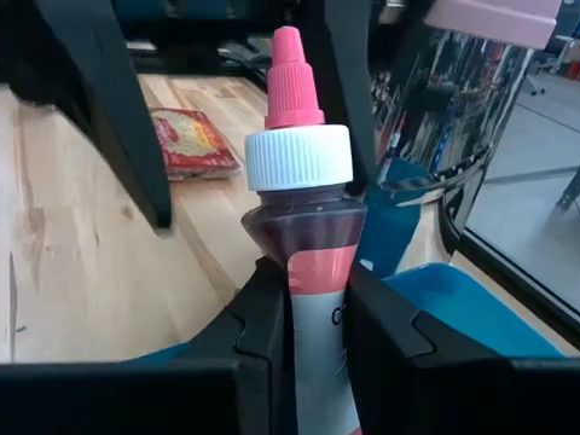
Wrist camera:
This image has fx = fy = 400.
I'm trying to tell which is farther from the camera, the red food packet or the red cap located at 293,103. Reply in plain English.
Of the red food packet and the red cap located at 293,103, the one with the larger depth is the red food packet.
